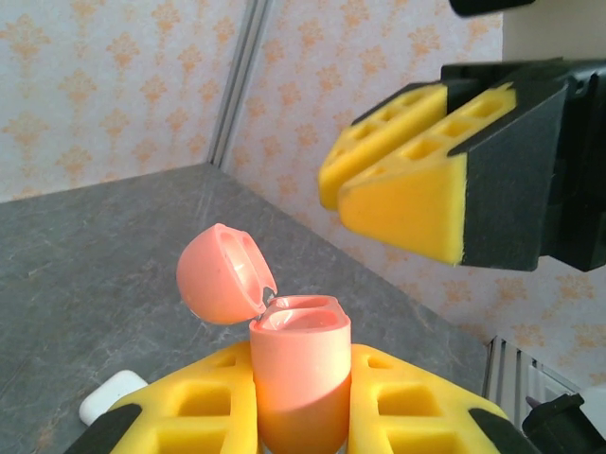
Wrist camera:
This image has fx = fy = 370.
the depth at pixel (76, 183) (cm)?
64.6 centimetres
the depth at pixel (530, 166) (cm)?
10.7 centimetres
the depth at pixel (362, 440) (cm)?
5.9 centimetres
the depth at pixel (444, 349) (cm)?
62.0 centimetres
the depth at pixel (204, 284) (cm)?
7.1 centimetres
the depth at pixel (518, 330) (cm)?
68.8 centimetres
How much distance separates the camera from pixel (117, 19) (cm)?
55.8 centimetres
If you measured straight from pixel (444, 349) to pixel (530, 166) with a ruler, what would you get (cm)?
58.6 centimetres
